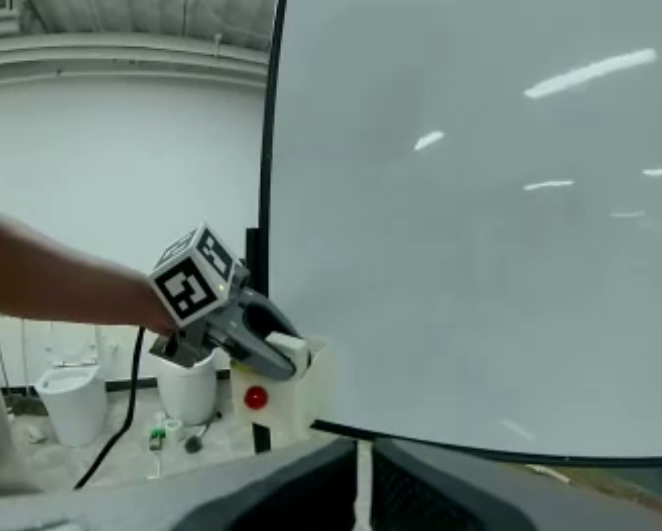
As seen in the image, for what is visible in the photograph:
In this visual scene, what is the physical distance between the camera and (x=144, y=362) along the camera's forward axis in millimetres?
2186

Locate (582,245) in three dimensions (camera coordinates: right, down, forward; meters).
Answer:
(0.315, -0.030, 0.310)

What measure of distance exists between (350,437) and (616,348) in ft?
1.368

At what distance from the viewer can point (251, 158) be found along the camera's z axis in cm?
251.4

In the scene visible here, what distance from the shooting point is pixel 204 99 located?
2.318 meters

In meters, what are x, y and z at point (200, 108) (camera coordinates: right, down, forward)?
(-1.083, -1.296, 2.309)

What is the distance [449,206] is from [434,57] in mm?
220

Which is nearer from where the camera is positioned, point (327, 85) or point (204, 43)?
point (327, 85)

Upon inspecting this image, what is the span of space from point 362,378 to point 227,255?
0.261 metres

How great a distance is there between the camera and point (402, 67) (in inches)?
15.40

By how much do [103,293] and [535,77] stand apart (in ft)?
1.954

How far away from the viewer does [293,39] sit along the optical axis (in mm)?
458

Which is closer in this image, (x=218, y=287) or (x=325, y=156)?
(x=218, y=287)

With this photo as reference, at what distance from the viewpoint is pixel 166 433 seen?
61.89 inches

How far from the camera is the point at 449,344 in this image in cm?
38.3

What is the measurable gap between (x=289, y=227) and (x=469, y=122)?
29.9 centimetres

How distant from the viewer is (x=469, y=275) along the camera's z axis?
37.0 centimetres

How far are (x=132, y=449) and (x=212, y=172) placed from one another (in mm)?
2036

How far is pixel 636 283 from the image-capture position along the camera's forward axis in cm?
27.9

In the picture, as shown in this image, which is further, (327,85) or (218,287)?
(327,85)

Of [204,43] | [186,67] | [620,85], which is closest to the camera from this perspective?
[620,85]

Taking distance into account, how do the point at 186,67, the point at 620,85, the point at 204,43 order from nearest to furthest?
the point at 620,85 → the point at 204,43 → the point at 186,67

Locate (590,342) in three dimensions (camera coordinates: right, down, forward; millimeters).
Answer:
(335, 96, 305)
